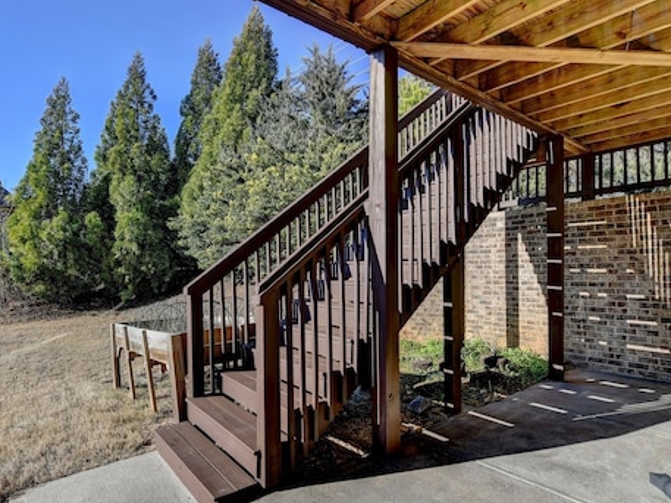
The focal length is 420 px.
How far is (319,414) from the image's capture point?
2.44 metres

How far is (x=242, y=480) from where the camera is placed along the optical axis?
6.95ft

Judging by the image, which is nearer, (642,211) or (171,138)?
(642,211)

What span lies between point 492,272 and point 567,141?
5.92 feet

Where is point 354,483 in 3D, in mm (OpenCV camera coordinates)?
(99, 1278, 2262)

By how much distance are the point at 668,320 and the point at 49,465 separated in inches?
222

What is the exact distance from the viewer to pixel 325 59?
1043cm

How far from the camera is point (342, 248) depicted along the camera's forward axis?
8.59 feet

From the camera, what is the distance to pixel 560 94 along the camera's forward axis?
376 cm

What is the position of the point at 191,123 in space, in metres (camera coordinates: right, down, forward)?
(-5.34, -4.69, 15.21)

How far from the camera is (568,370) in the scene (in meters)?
4.97

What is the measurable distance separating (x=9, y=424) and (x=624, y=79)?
564 cm

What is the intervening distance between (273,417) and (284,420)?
314 millimetres

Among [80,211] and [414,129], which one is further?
[80,211]

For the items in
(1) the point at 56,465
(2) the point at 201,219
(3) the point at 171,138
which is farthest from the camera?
(3) the point at 171,138

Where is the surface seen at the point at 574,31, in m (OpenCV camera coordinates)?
(1.38, -1.28, 2.63)

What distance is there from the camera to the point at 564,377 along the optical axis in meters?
4.62

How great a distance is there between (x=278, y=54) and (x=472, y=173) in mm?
12737

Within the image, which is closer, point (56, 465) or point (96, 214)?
point (56, 465)

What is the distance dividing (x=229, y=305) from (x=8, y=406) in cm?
411

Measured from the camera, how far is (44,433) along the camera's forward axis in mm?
3058

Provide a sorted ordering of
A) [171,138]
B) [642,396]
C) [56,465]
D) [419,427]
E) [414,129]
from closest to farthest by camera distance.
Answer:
[56,465], [419,427], [642,396], [414,129], [171,138]

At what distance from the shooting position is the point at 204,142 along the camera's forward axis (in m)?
13.4
